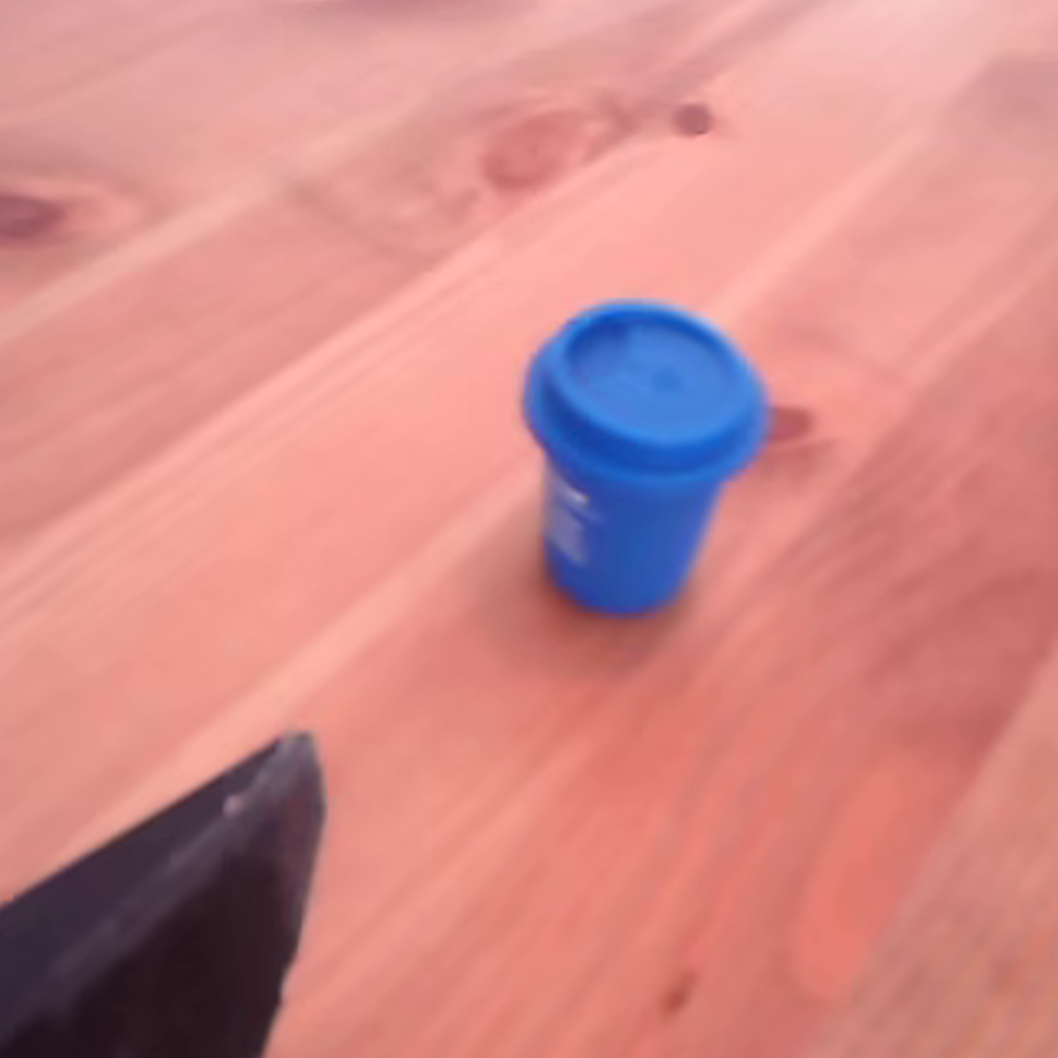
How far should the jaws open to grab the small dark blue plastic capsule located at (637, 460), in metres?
About 0.031 metres, judging by the image.
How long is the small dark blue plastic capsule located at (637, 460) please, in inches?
My estimate is 1.9 inches.
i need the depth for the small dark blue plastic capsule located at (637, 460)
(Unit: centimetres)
Approximately 20.8 centimetres.
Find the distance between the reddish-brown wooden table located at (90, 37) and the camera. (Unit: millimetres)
About 335 millimetres from the camera.
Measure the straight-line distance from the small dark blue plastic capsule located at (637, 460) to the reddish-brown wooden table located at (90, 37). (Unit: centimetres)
Somewhere around 20.2 centimetres.
